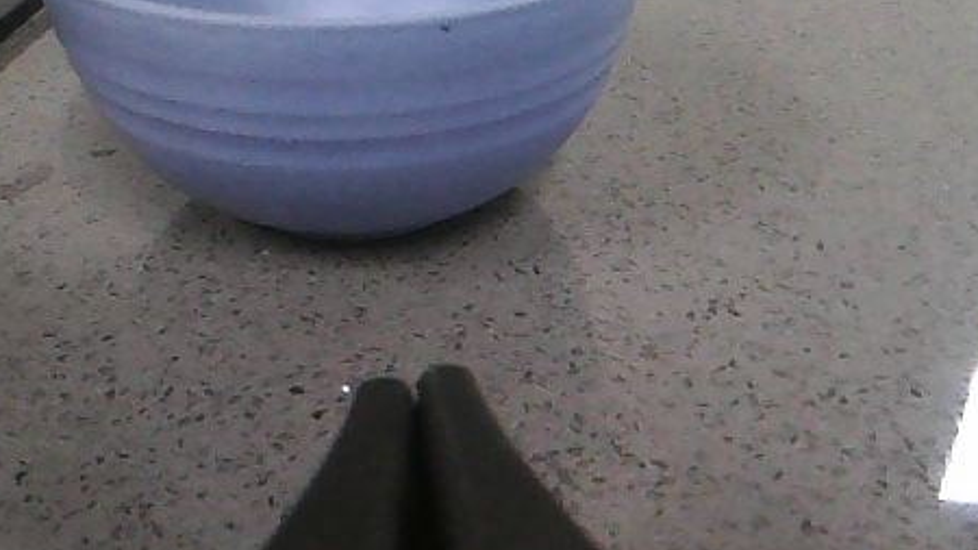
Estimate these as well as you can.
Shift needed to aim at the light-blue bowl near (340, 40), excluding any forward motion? Left by 1.4 cm, up by 2.3 cm.
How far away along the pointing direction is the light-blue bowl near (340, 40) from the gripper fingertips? 9.4 cm.
